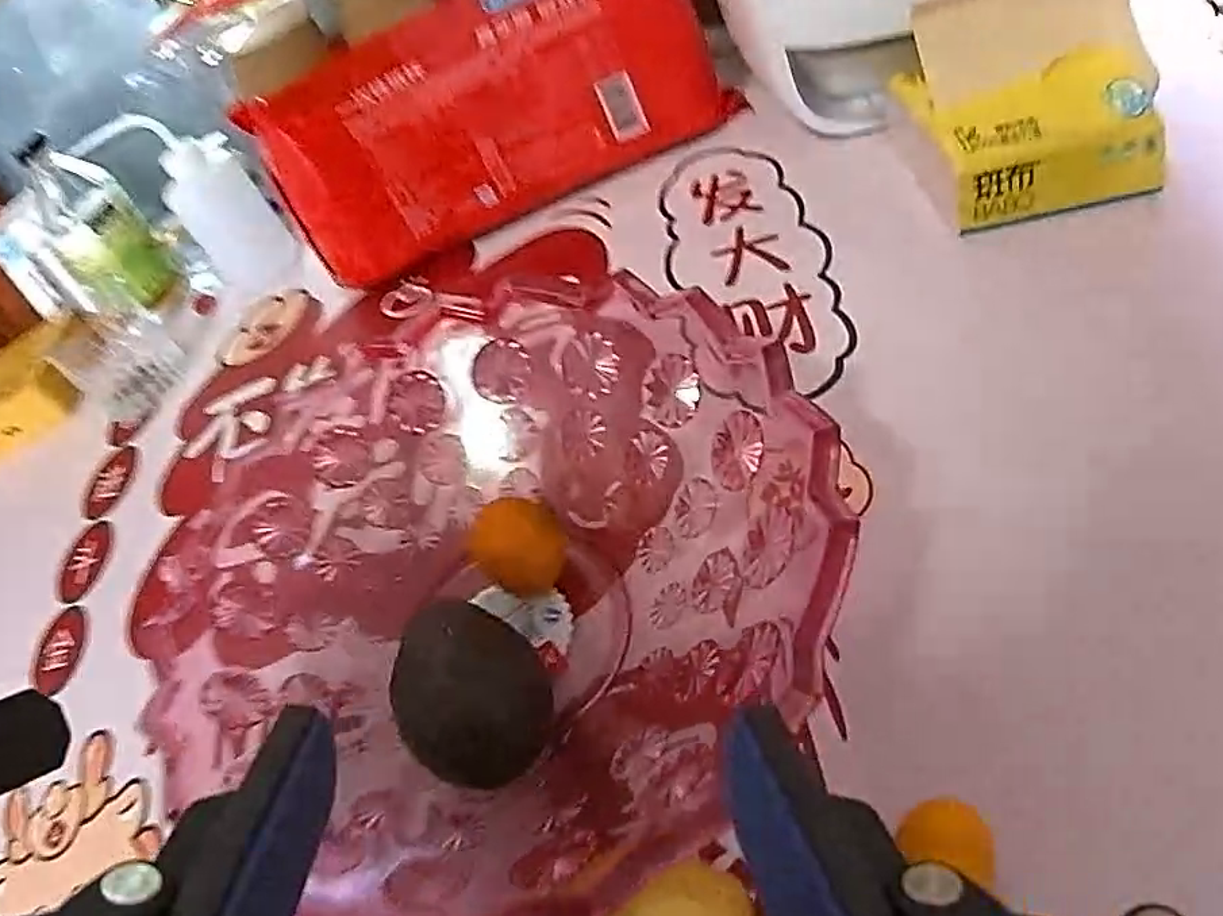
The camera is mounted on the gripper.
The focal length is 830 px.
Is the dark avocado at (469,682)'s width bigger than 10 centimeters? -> No
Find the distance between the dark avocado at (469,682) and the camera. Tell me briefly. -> 27.2 centimeters from the camera.
